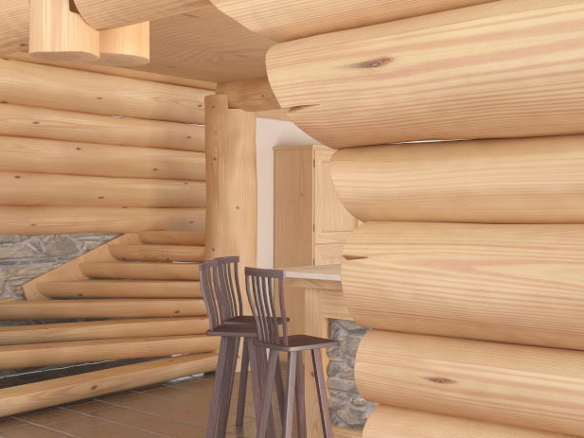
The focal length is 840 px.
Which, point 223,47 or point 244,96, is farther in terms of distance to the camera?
point 244,96

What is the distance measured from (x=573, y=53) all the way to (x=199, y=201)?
25.6 ft

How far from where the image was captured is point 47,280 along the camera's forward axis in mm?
8844

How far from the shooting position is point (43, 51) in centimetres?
489

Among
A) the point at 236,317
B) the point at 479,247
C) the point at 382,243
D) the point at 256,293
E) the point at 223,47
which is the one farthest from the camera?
the point at 223,47

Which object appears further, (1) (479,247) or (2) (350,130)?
(2) (350,130)

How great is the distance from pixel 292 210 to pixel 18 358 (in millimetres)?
3346

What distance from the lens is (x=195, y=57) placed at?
24.4ft

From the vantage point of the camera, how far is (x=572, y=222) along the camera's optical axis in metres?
3.00

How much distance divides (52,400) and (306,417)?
7.89ft

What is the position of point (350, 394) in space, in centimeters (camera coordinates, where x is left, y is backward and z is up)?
(-40, -571, -119)

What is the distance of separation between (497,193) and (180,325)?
5.92 meters

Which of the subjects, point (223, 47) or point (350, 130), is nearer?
point (350, 130)

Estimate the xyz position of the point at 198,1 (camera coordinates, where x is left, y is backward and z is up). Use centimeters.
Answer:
(48, -435, 113)

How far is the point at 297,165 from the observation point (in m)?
9.25

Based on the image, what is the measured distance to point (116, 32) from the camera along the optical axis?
5172mm

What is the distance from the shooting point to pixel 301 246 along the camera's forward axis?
9222 millimetres

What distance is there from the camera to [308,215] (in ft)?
30.0

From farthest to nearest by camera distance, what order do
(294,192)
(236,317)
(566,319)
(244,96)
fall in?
(294,192) > (244,96) > (236,317) > (566,319)

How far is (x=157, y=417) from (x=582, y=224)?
15.4 feet

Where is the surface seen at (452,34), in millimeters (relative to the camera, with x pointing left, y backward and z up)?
(-599, -3101, 687)

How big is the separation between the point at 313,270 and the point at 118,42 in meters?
2.05

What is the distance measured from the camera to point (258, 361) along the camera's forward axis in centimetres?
594
